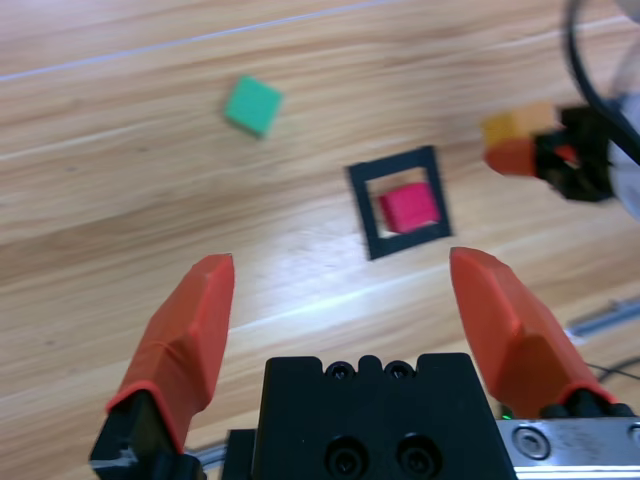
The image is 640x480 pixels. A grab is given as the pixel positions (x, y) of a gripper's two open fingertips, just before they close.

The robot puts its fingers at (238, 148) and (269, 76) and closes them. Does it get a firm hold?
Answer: Yes

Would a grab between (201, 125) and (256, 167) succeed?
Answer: No

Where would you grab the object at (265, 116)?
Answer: [[223, 96], [283, 128]]

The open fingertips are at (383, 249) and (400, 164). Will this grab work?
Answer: Yes

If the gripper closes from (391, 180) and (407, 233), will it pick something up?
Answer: Yes

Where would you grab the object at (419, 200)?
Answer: [[377, 182], [423, 232]]

